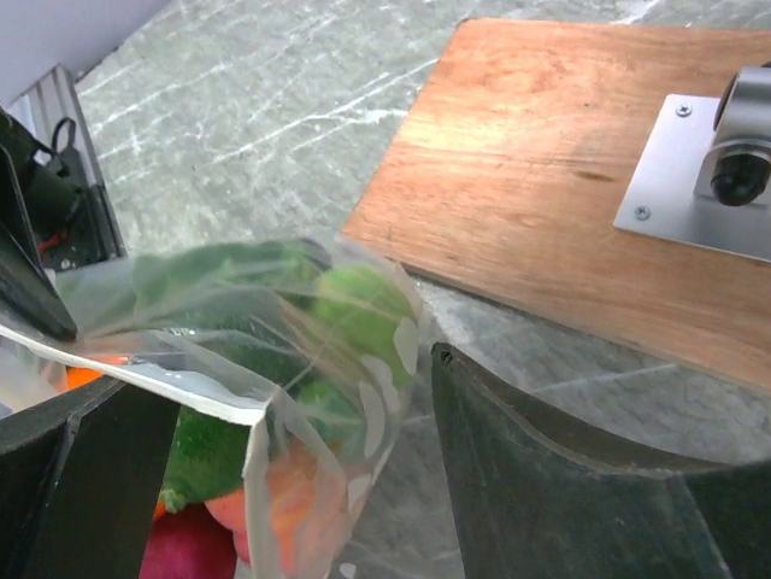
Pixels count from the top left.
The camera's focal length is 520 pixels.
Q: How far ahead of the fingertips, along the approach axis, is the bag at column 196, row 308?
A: 3.3 cm
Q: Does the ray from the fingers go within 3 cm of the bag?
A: no
